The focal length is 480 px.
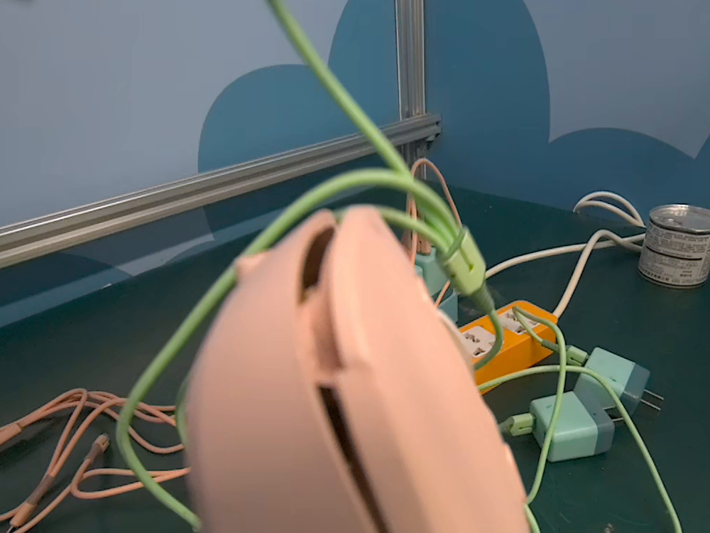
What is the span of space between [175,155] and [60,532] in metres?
0.454

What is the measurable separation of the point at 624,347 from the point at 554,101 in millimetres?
432

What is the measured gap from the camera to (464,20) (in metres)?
0.763

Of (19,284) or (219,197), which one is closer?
(19,284)

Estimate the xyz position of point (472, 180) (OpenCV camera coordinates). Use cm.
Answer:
(20.6, -13.3, 82.8)

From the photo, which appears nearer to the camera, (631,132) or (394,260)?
(394,260)

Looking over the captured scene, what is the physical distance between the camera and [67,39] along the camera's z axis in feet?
1.855

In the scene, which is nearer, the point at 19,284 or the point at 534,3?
the point at 19,284

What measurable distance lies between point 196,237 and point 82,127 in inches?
6.03

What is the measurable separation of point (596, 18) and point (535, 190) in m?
0.226

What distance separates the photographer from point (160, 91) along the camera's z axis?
0.628 meters

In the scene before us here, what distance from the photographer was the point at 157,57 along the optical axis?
61.8 centimetres

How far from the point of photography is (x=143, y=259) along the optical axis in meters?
0.611

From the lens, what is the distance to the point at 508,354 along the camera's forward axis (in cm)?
35.6

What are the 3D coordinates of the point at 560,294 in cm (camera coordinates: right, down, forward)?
(21.0, 2.8, 46.2)

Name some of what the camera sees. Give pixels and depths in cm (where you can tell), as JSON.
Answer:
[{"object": "chargers", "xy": [572, 426], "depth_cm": 28.0}, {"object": "green cable", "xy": [175, 349]}, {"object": "pink mouse", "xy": [359, 467]}]

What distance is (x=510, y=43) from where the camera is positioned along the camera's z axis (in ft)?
2.372

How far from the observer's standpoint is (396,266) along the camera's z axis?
70 mm
